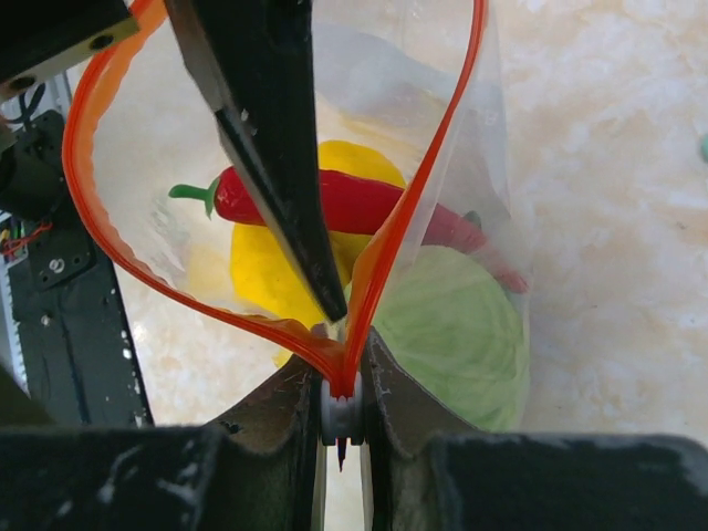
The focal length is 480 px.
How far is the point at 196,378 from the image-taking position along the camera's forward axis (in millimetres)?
410

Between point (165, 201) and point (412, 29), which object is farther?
point (165, 201)

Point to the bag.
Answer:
(410, 89)

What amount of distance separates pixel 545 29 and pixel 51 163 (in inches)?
19.38

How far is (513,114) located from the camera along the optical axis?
1.241 ft

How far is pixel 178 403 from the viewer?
0.409m

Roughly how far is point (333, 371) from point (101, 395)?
0.406 m

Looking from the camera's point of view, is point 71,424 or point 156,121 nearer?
point 71,424

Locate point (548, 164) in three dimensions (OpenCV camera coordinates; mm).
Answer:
(147, -77, 361)

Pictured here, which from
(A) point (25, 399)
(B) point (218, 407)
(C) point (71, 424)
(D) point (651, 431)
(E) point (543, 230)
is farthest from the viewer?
(C) point (71, 424)

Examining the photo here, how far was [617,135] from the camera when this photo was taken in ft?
1.152

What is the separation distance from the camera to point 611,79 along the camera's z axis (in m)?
0.362

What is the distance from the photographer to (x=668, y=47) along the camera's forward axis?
1.162 feet

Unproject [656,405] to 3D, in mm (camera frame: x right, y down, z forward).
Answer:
(197, 91, 306)

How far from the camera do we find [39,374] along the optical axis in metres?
0.450

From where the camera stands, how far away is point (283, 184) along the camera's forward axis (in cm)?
9.4

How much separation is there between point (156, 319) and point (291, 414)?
393 mm

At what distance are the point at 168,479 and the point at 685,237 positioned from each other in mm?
378
